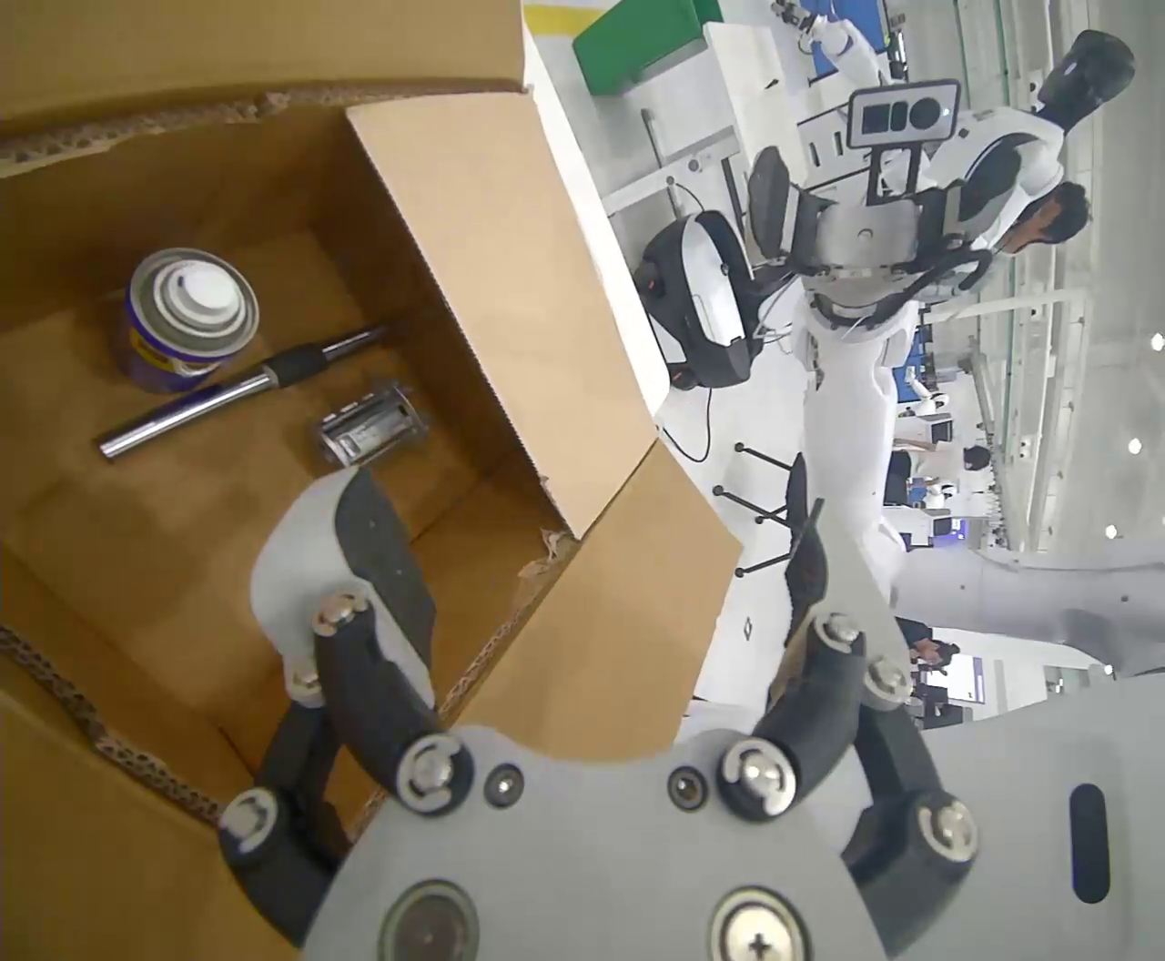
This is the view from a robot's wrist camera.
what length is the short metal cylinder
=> I'd say 6.0cm.
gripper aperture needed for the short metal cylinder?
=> It measures about 3.6cm.
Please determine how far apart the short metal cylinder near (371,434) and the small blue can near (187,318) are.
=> Just about 11.2cm.
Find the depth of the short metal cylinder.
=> Looks like 27.8cm.
